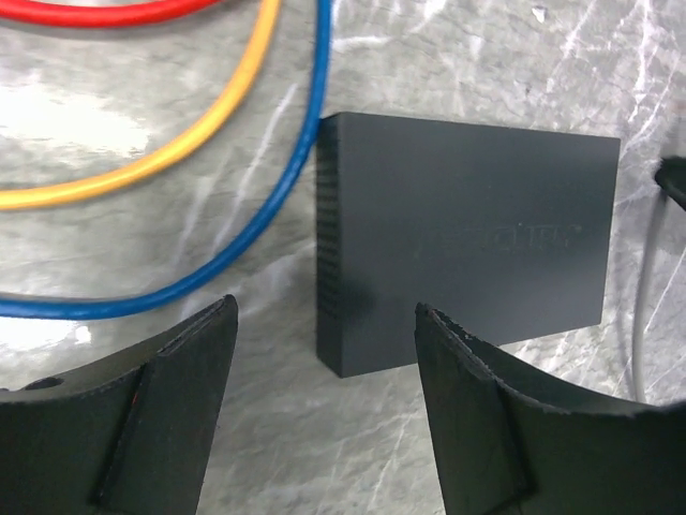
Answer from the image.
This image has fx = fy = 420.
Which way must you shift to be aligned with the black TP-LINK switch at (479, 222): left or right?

Right.

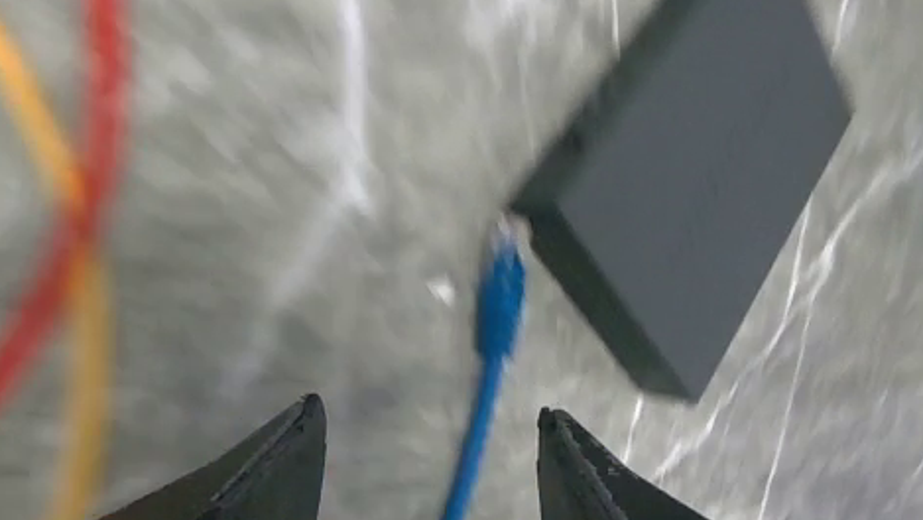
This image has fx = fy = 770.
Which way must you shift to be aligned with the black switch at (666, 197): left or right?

Right.

